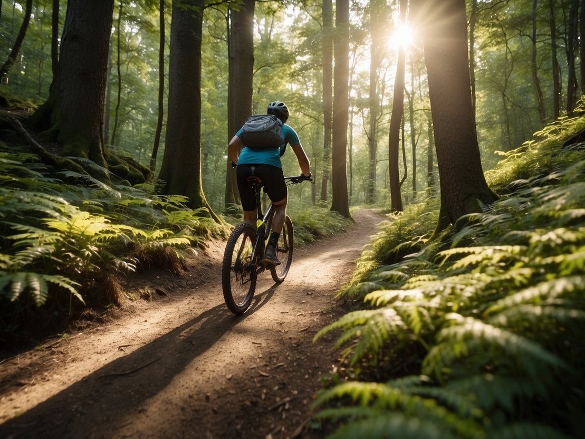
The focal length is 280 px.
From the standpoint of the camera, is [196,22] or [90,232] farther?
[196,22]

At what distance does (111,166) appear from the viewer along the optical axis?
6.16m

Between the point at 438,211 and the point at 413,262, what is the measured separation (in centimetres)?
279

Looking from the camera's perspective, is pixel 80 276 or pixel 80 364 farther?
pixel 80 276

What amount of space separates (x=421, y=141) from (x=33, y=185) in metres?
38.6

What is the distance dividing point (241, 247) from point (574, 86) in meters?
12.1

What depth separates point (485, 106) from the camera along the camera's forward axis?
2416 cm

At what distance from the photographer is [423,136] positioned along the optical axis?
3375cm

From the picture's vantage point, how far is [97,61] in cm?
568

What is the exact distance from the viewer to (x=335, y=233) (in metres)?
10.3

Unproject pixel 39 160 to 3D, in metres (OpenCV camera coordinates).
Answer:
(-4.39, -1.02, 4.76)

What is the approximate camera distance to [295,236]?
8095mm

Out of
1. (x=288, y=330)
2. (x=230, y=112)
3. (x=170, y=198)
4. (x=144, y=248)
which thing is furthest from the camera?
(x=230, y=112)

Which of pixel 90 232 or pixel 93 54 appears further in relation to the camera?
pixel 93 54

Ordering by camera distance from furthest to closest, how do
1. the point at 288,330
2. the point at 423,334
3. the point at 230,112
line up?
the point at 230,112 > the point at 288,330 > the point at 423,334

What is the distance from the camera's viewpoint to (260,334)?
107 inches

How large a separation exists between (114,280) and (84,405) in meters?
1.71

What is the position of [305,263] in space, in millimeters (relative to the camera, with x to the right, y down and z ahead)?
(273, 951, 5971)

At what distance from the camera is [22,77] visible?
52.9 ft

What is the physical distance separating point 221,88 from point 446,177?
77.4 feet

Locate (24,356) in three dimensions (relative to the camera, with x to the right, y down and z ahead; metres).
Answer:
(-2.24, 1.14, 2.29)

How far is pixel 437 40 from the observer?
12.3ft

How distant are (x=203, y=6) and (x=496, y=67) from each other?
1807 cm
